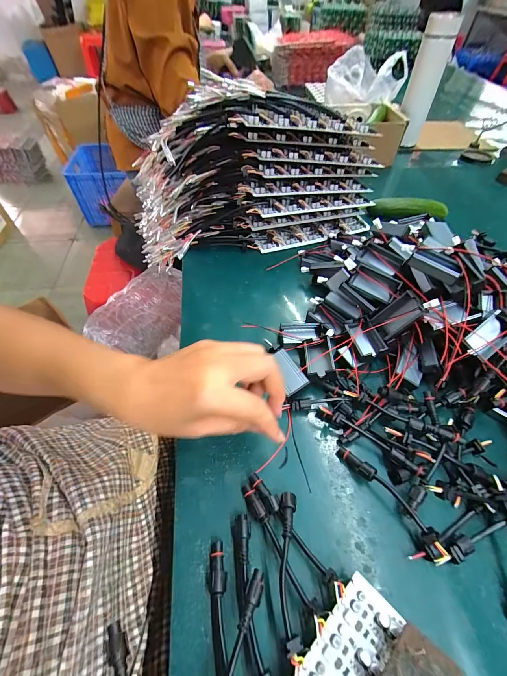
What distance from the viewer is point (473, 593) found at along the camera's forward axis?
0.220m

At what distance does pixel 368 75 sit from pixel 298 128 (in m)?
0.646

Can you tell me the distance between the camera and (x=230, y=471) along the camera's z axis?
0.871ft

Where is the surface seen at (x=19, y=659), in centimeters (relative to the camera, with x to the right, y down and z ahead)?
(-15.1, 20.7, 18.5)

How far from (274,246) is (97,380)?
34.5 centimetres

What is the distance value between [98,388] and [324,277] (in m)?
0.295

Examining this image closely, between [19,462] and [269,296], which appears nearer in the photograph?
[19,462]

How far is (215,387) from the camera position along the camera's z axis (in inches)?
8.15

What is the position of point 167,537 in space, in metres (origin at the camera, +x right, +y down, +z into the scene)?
(-0.098, 0.227, 0.325)

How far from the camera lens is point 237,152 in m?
0.422

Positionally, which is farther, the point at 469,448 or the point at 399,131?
the point at 399,131

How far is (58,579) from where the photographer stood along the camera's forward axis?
8.90 inches

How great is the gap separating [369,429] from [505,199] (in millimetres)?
631

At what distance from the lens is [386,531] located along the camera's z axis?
0.796 ft

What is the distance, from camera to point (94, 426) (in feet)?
1.351

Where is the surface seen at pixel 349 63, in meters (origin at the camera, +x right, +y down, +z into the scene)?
(0.262, -0.749, 0.781)

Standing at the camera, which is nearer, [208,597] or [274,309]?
[208,597]

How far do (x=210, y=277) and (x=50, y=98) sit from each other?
8.331ft

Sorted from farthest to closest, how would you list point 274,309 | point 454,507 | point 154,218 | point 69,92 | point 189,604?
point 69,92 > point 154,218 > point 274,309 > point 454,507 > point 189,604

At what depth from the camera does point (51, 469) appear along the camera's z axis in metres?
0.283

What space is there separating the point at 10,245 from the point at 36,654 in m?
2.152

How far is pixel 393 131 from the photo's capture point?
0.598m

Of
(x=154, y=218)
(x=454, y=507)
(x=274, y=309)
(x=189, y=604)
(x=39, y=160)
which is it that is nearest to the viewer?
(x=189, y=604)
